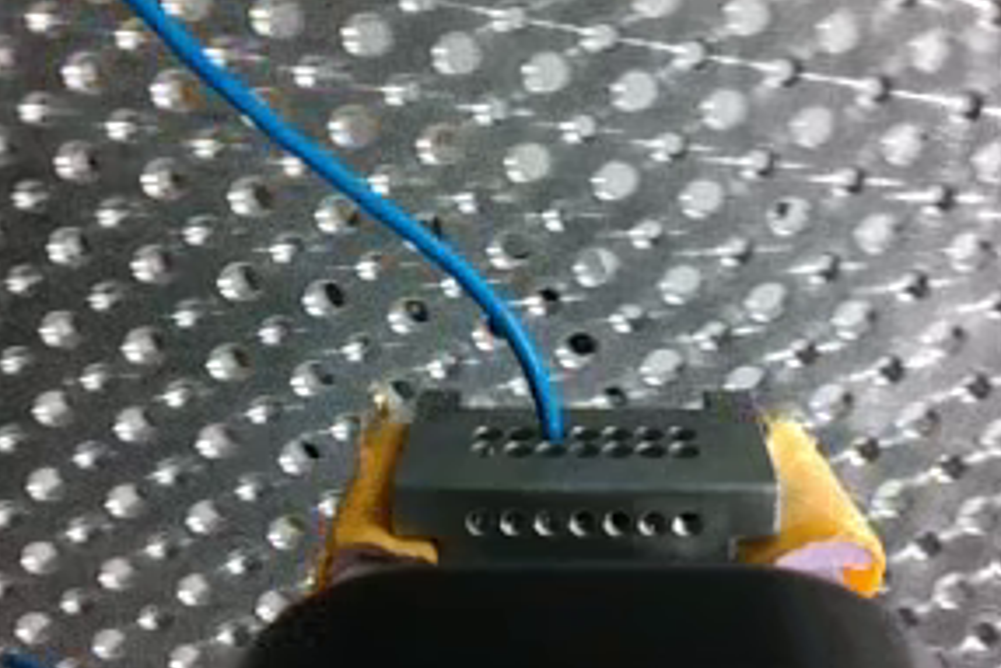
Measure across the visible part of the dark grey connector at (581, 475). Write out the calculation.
Actual size ≈ 4.1 cm
Edges: (390, 475), (775, 475)
Size in pixels = 775 - 390 = 385 px
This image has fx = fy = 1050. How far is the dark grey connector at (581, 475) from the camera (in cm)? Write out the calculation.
Distance = focal length · actual size / size in pixels = 1050 · 4.1 / 385 = 11.2 cm
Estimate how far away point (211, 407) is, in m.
0.25
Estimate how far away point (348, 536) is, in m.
0.11
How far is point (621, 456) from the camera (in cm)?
11.5
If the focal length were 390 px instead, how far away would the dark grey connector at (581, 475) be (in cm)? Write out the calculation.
Distance = focal length · actual size / size in pixels = 390 · 4.1 / 385 = 4.2 cm
